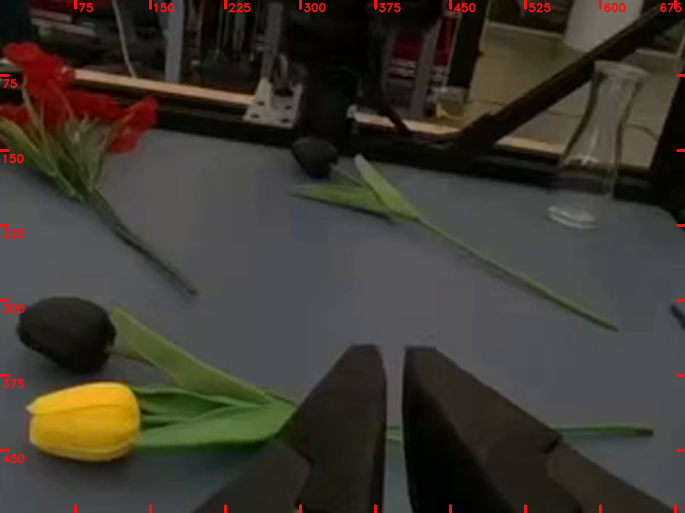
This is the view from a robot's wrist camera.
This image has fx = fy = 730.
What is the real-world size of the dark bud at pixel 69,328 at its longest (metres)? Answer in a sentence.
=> It comes to about 0.049 m.
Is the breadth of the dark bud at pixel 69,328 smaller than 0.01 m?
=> no
